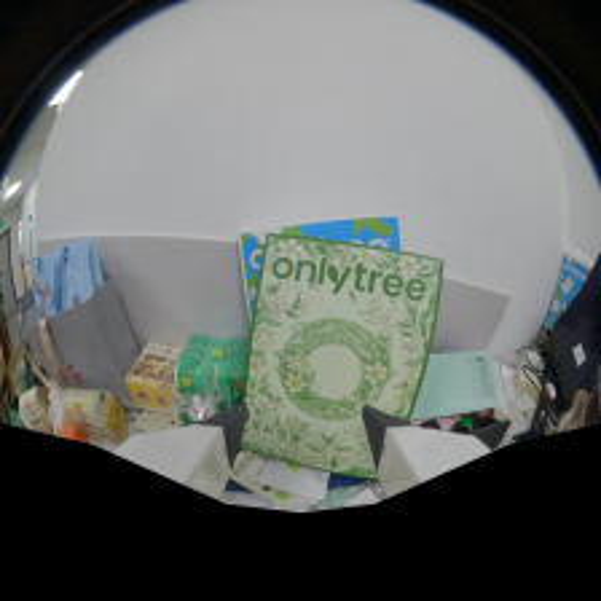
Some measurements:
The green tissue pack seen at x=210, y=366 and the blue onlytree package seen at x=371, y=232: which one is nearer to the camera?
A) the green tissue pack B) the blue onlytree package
B

